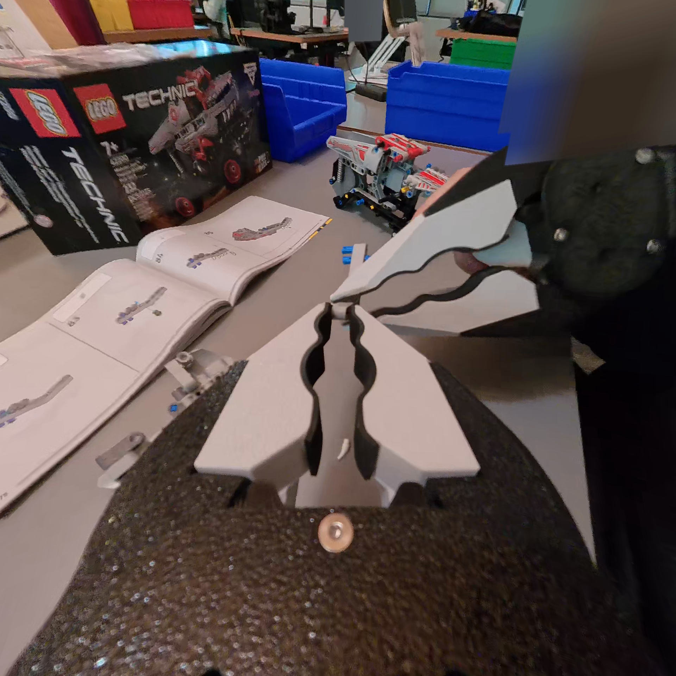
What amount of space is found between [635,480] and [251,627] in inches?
9.74

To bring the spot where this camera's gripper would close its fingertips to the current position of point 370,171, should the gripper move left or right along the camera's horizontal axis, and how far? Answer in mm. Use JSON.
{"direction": "right", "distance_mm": 38}

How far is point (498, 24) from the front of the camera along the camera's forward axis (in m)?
1.892

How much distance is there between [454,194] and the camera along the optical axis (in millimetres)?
133

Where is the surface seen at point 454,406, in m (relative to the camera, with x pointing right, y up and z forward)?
(0.033, -0.019, 0.080)

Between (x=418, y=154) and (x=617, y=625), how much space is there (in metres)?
0.348

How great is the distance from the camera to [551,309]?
14.4cm

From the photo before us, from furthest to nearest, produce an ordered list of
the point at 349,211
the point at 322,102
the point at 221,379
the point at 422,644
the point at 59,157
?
the point at 322,102, the point at 349,211, the point at 59,157, the point at 221,379, the point at 422,644

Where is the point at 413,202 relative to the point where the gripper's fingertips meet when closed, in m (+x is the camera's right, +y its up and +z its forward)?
(0.084, 0.138, 0.166)

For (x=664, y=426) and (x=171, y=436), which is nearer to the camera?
(x=171, y=436)

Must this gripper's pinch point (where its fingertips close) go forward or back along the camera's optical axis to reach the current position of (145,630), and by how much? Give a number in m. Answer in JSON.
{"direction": "back", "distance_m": 0.113}

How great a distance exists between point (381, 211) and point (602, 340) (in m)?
0.252

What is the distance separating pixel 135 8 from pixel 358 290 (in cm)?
224.0

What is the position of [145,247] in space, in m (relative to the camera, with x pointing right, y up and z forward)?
(-0.194, 0.091, 0.287)

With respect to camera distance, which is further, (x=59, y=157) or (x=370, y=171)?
(x=370, y=171)

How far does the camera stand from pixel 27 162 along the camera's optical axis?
241 millimetres

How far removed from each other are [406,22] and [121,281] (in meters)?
1.254

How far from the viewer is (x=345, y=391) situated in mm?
209

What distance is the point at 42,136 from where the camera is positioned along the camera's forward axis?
23.1 centimetres

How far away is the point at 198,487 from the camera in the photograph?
0.198 feet

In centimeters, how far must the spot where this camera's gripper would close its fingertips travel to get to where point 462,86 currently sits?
61.0

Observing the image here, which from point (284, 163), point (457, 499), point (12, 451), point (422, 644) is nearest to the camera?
point (422, 644)

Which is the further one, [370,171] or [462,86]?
[462,86]

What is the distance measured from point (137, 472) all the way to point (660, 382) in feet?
1.022

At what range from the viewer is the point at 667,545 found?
15.0 centimetres

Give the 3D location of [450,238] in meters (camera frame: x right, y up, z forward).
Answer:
(0.055, 0.049, 0.139)

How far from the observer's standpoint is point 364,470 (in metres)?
0.077
